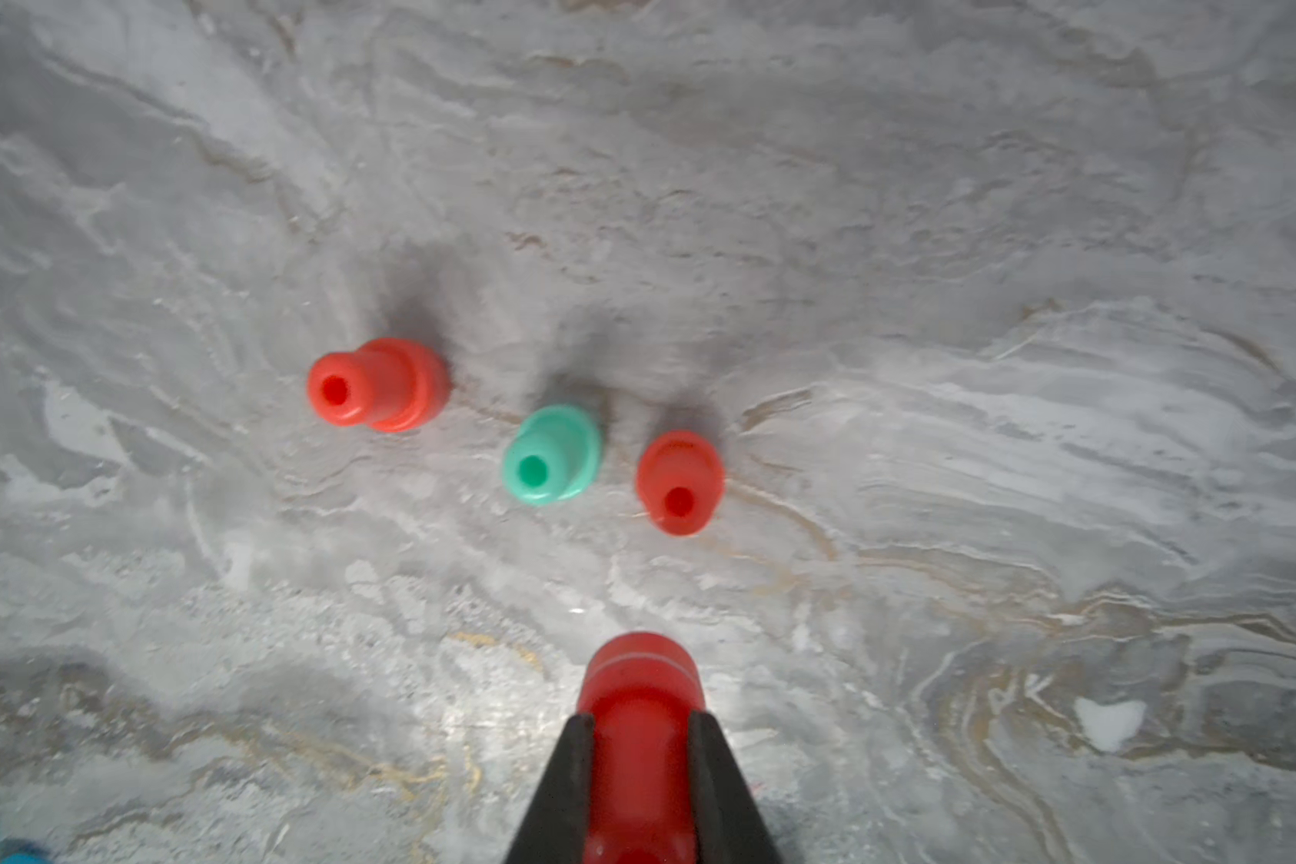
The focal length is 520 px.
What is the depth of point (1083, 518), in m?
0.16
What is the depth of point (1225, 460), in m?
0.16
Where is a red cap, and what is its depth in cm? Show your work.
Pixel: (383, 386)
Opposite edges: (314, 408), (445, 367)
Size in the image = √((445 − 314)² + (408 − 367)²) = 137 px
Physical size ≈ 3.9 cm
Distance = focal length × physical size ÷ size in the image = 520 × 3.9 ÷ 137 = 14.8 cm
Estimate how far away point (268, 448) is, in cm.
17.4
